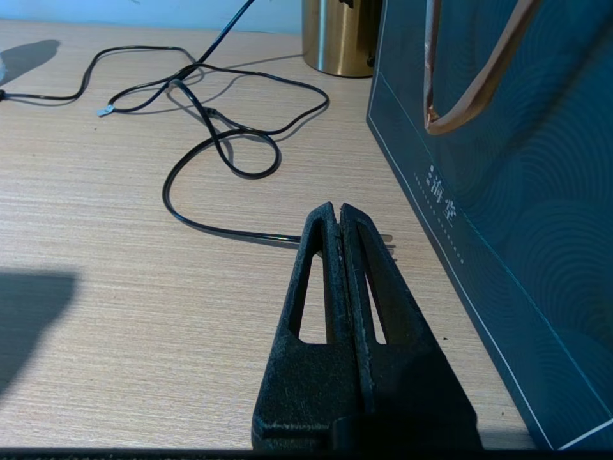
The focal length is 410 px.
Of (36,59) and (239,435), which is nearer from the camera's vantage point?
(239,435)

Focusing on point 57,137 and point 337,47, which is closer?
point 57,137

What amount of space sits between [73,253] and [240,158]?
0.503 ft

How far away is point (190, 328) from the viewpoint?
25.3 cm

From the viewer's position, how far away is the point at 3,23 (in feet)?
1.86

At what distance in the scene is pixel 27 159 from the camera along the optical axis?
0.36 m

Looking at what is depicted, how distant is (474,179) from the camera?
9.18 inches

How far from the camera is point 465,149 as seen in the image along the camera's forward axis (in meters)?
0.24

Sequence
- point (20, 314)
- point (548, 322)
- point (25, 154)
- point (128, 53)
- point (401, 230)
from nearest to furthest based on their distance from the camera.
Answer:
1. point (548, 322)
2. point (20, 314)
3. point (401, 230)
4. point (25, 154)
5. point (128, 53)

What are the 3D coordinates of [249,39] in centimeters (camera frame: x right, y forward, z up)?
(-7.4, 53.7, 24.6)

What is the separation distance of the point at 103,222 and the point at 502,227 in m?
0.27

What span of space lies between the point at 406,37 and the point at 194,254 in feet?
0.70

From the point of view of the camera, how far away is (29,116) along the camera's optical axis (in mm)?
410

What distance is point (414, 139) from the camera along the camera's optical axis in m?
0.30

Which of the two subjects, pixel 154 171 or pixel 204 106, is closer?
pixel 154 171

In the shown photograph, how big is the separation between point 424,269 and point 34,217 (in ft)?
0.96

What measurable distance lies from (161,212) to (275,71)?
0.24 metres

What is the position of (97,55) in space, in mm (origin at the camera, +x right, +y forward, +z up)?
(-252, 499, 211)

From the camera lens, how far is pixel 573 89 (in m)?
0.16

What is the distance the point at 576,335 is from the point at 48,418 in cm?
25.9

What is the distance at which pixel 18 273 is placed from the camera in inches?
10.99

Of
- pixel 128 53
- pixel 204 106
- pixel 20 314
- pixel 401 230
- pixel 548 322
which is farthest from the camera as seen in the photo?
pixel 128 53

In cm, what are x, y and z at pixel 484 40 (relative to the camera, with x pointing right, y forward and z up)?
(8.8, 20.5, 9.3)
